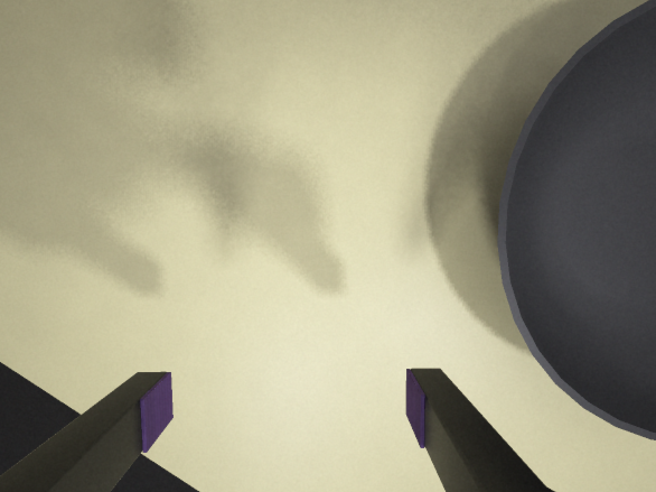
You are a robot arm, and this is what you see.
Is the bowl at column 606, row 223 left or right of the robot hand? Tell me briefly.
Right.
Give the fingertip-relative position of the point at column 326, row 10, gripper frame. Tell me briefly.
Estimate: 1.2 centimetres to the right, 14.9 centimetres up and 5.5 centimetres forward.
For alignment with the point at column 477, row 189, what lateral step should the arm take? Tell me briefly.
Best guess: 8.5 centimetres to the right.
